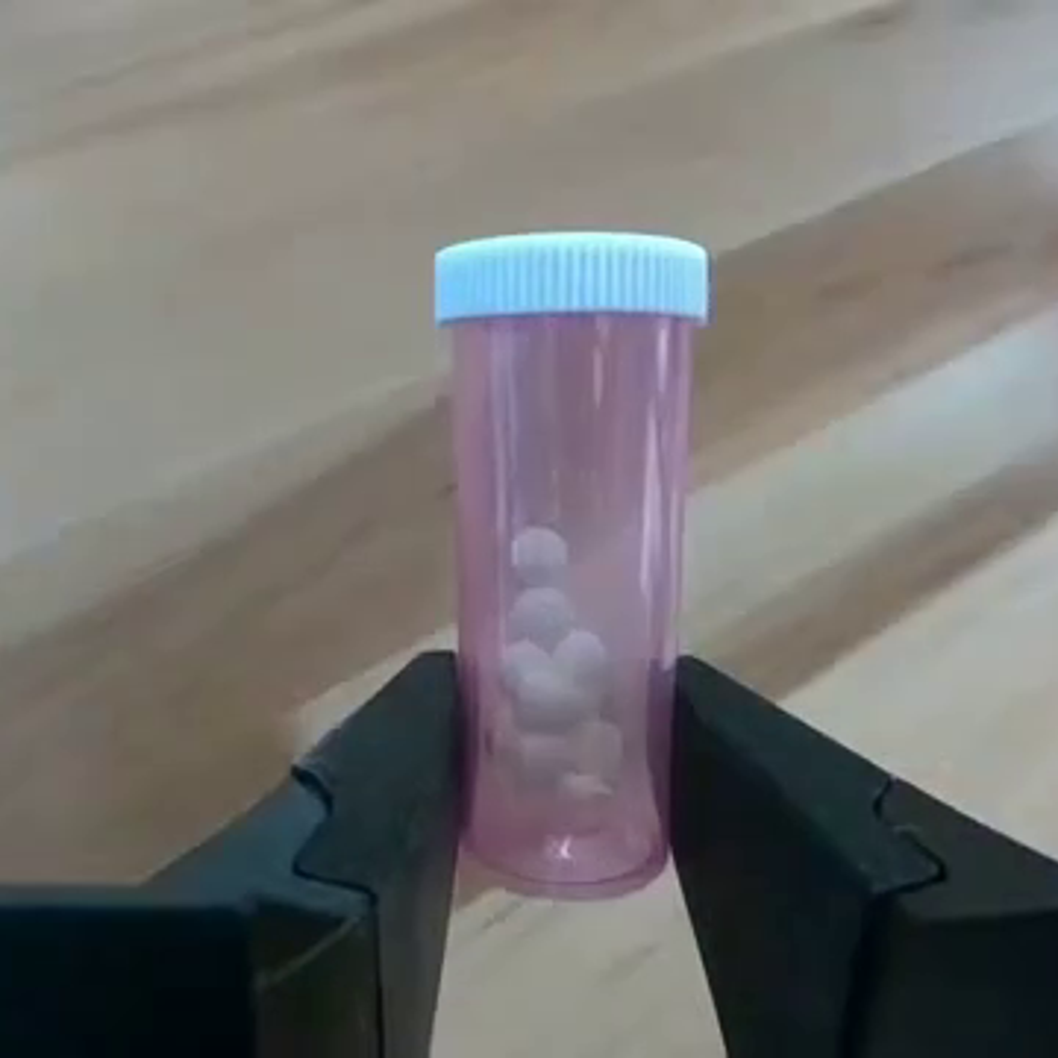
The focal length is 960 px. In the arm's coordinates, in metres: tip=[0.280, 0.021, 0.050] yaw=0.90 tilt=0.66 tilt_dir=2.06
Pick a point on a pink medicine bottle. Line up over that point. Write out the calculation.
Pink medicine bottle: pixel (568, 559)
Going straight down, the gripper lands at: (576, 702)
Offset right in the image ≈ -0.008 m
Offset up in the image ≈ 0.012 m
Image right, in the arm's axes = (cos(yaw), sin(yaw)) = (cos(0.90), sin(0.90)) = (0.622, 0.783)
Image up, in the arm's axes = (-sin(yaw), cos(yaw)) = (-0.783, 0.622)
Move = offset right × image right + offset up × image up = -0.008 × (0.622, 0.783) + 0.012 × (-0.783, 0.622) = (-0.014, 0.001) m
New position = tip + move = (0.280, 0.021) + (-0.014, 0.001) = (0.266, 0.022) m
Length of the move = √((-0.014)² + 0.001²) = 0.014 m
Lined up already (within 0.02 m)? 0.014 < 0.02, so yes
